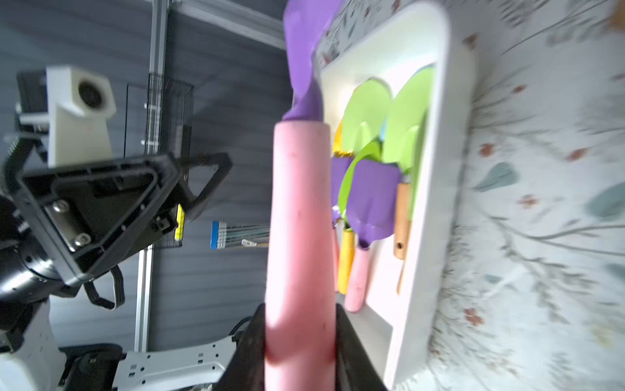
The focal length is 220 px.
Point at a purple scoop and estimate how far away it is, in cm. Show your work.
Location: (369, 210)
Edges: (365, 247), (378, 162)
Apparent span = √((378 - 365)² + (247 - 162)²) = 86 px
Physical span ≈ 9.8 cm
Distance = focal length × physical span / apparent span = 220 × 9.8 / 86 = 25.1 cm
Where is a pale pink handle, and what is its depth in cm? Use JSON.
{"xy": [359, 276], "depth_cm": 28.6}
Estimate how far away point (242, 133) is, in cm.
70.4
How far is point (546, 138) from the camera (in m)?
0.157
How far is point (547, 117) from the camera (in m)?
0.157
